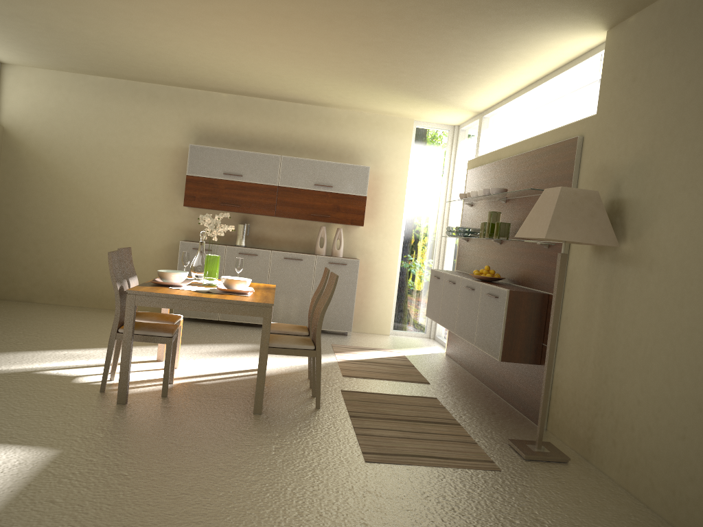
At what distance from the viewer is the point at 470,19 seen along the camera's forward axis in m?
4.47

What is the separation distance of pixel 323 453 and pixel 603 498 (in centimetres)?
163

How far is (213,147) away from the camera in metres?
7.69

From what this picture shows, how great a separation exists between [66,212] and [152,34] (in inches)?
125

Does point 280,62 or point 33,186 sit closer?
point 280,62

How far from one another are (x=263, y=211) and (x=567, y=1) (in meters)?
4.72

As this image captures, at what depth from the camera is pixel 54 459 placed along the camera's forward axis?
3.16 m

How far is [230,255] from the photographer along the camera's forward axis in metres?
7.80

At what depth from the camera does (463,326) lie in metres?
5.75

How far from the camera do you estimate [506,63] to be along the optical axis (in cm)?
541

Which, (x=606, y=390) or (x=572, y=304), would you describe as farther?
(x=572, y=304)

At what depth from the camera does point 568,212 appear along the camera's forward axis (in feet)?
12.6

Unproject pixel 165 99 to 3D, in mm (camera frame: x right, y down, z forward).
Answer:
(-2425, -2131, 7922)

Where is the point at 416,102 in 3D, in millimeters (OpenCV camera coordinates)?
(780, -1935, 7317)

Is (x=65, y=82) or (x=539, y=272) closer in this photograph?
(x=539, y=272)

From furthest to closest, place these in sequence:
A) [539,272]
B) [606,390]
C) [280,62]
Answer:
[280,62], [539,272], [606,390]

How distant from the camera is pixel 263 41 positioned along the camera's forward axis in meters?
5.56

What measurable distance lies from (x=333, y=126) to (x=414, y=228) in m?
1.79

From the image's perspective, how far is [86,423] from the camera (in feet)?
12.2

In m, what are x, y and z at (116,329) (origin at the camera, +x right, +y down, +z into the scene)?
(-1.70, 0.48, 4.39)

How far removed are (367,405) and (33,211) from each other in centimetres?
548

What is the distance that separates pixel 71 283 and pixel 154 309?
111cm

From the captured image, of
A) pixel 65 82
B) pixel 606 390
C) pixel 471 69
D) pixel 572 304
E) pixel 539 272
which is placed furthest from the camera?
pixel 65 82
